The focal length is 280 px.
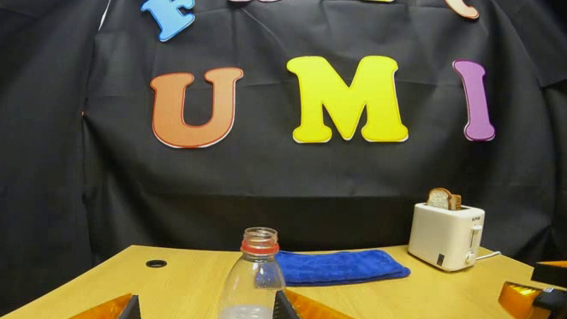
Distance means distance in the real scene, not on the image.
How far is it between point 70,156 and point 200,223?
0.516 metres

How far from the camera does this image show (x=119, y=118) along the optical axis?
0.771 m

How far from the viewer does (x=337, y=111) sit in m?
0.787

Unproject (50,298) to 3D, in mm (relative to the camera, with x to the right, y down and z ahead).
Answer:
(-409, 289, 300)

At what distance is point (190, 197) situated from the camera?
77.5 cm

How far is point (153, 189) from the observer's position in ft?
2.535

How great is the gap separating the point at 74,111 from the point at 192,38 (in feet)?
1.677

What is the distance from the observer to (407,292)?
1.575 ft

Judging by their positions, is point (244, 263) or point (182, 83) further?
point (182, 83)

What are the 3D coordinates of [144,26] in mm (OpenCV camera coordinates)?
(-504, -628, 870)

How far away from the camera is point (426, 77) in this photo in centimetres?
76.8

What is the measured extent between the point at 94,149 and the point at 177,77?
40.3 cm

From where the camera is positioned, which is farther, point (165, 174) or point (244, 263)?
point (165, 174)

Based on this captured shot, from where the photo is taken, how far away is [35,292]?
0.490m

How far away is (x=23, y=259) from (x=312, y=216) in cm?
90.8

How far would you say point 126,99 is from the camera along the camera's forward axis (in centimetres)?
79.0

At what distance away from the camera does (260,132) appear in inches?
31.31

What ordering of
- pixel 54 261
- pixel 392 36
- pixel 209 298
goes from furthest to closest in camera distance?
pixel 392 36, pixel 54 261, pixel 209 298

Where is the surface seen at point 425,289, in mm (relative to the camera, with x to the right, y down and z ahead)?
(333, 299, 480)

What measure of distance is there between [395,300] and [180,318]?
409mm

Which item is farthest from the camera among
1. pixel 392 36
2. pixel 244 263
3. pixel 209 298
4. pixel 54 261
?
pixel 392 36

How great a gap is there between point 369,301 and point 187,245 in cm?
59.0

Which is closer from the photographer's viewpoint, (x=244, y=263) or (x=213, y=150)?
(x=244, y=263)
